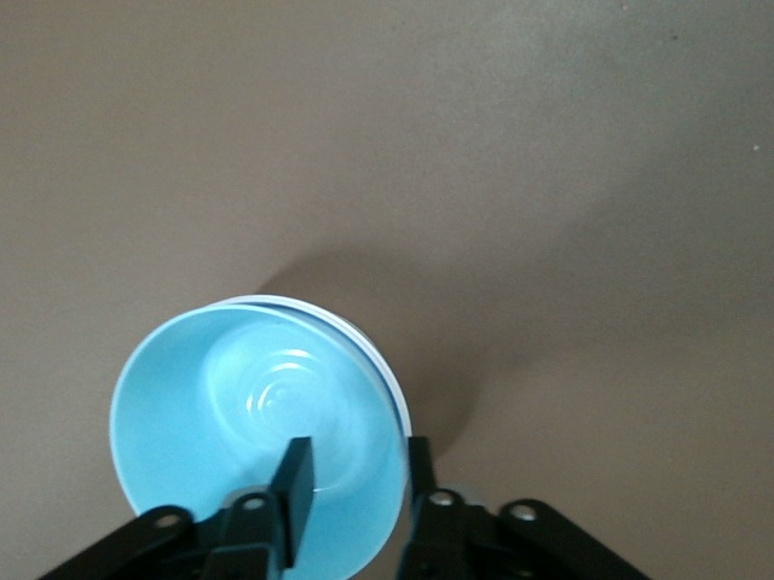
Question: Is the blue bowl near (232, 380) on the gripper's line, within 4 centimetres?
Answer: no

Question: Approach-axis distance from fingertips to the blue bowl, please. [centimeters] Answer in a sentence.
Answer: The forward offset of the blue bowl from the gripper's fingertips along the gripper's pointing direction is 4.6 centimetres.

